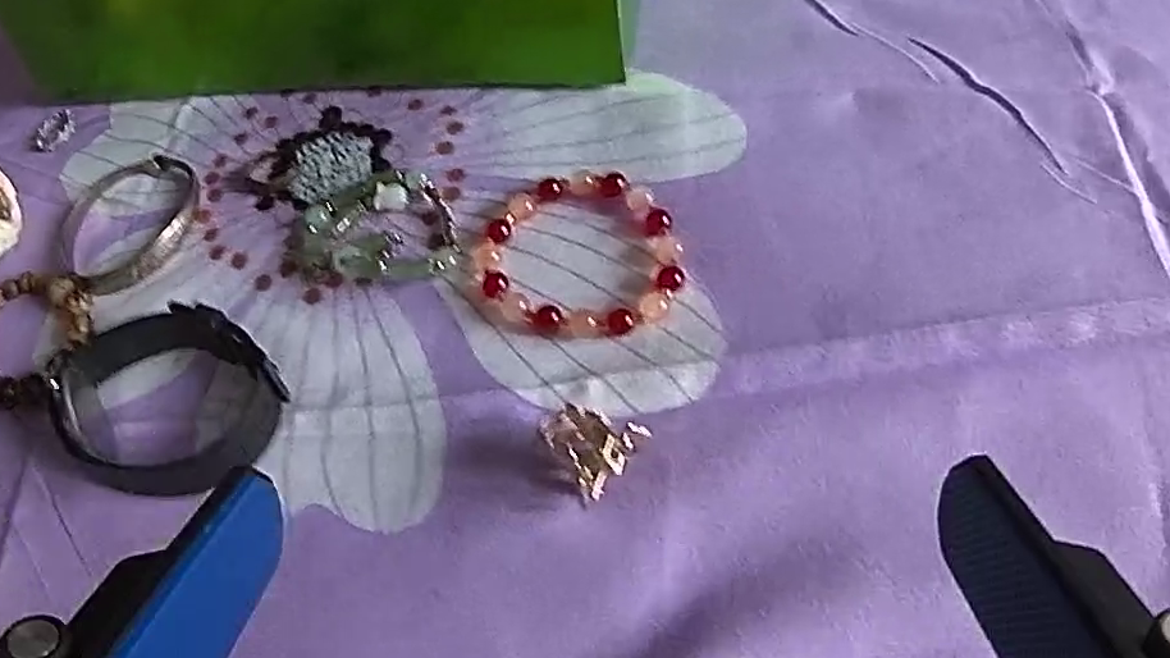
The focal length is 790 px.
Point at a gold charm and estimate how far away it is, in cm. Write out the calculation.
Location: (579, 437)
Opposite edges: (555, 414), (622, 471)
Span in the image = √((622 - 555)² + (471 - 414)²) = 88 px
True span ≈ 2.1 cm
Depth = focal length × true span / span in the image = 790 × 2.1 / 88 = 18.9 cm
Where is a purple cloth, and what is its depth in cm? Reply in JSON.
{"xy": [992, 177], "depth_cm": 22.8}
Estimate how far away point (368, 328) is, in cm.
21.5
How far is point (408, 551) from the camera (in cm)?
17.5
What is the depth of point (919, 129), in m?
0.242
